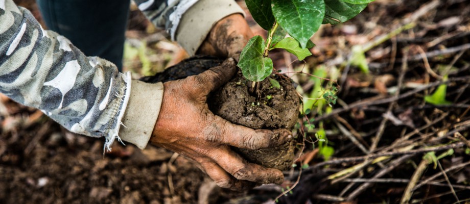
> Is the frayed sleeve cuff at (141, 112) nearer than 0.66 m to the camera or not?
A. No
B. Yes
B
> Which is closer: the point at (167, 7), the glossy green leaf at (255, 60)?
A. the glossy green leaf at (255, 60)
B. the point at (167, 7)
A
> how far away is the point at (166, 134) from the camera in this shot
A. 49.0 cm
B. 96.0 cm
A
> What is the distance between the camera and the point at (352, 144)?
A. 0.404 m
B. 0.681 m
B
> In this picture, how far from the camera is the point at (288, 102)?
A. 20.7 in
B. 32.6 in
A
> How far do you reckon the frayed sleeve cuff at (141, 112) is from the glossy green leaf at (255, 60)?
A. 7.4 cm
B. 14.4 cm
B
